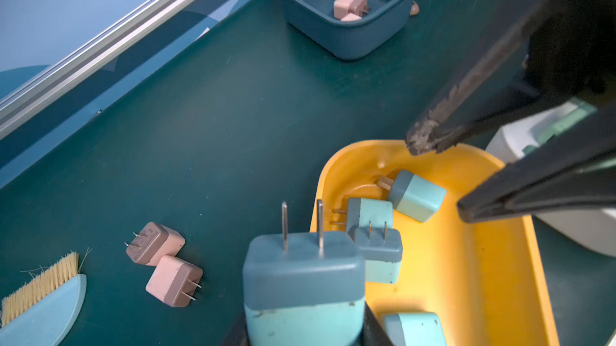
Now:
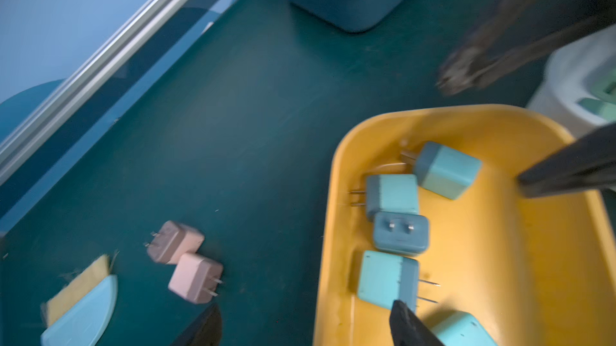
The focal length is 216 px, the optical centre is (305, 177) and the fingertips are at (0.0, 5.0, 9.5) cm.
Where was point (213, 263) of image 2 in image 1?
[193, 267]
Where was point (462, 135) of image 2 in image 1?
[432, 167]
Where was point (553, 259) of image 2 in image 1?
[499, 280]
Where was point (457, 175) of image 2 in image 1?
[426, 201]
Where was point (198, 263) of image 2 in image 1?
[178, 266]
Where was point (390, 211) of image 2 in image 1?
[367, 229]
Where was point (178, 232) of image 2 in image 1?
[160, 234]
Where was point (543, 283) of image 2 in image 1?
[490, 300]
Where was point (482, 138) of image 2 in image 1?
[448, 171]
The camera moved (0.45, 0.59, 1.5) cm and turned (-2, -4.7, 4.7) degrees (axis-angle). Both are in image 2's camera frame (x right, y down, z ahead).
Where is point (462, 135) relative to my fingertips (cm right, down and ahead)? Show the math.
Same point in image 1: (432, 167)
Lens distortion: small, but non-square pixels can throw off triangulation
Estimated depth ~ 18.7 cm
Right of the camera ~ 13.6 cm
Down from the camera ~ -3.4 cm
Offset = (right, down, depth) - fingertips = (13.6, -3.4, 18.7) - (0.0, 5.0, 9.5) = (13.6, -8.4, 9.2) cm
Is that point where the fingertips would close? no
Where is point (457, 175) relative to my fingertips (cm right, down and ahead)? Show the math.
Same point in image 1: (426, 201)
Lens distortion: small
Corrected for the turn = (426, 201) rotated by (2, 4.7, -4.7) degrees = (451, 183)
Parallax in y = 183 - 175 = 8 px, too small to triangulate
Estimated depth ~ 17.3 cm
Right of the camera = (x - centre x) * depth / focal length = (457 - 305) * 17.3 / 216 = 12.2 cm
Down from the camera = (y - centre y) * depth / focal length = (175 - 177) * 17.3 / 216 = -0.2 cm
Offset = (right, down, depth) - fingertips = (12.2, -0.2, 17.3) - (0.0, 5.0, 9.5) = (12.2, -5.2, 7.8) cm
Is that point where the fingertips would close? no
